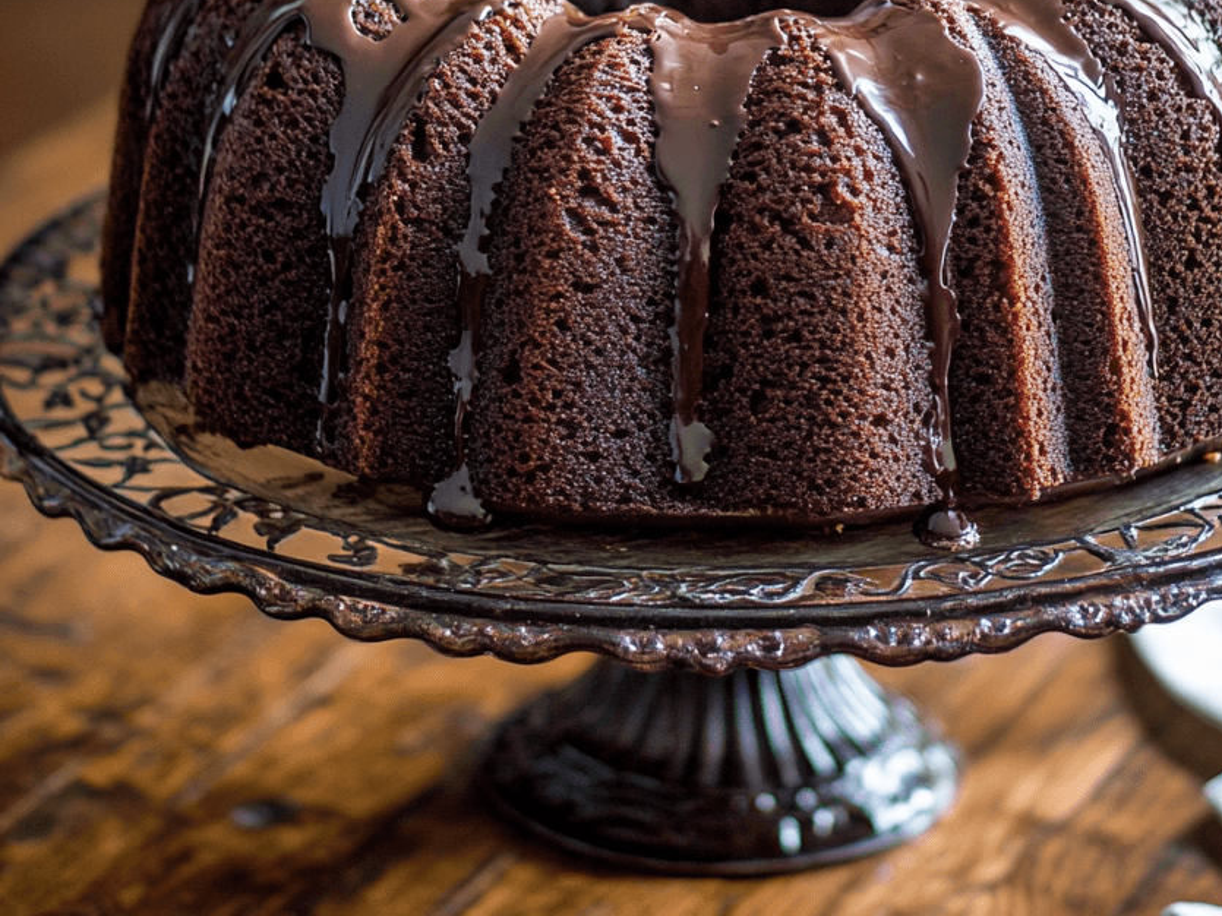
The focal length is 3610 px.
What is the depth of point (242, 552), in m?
0.672
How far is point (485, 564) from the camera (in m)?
0.673
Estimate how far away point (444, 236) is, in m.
0.707
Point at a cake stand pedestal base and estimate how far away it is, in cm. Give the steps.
Pixel: (722, 768)
Edge pixels: (488, 768), (954, 768)
Apparent size = 954 - 488 = 466 px
Physical size: about 10.3 cm
Distance from the camera = focal length * physical size / apparent size = 3610 * 10.3 / 466 = 79.8 cm
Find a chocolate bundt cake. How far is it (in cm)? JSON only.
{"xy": [733, 152], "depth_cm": 69.6}
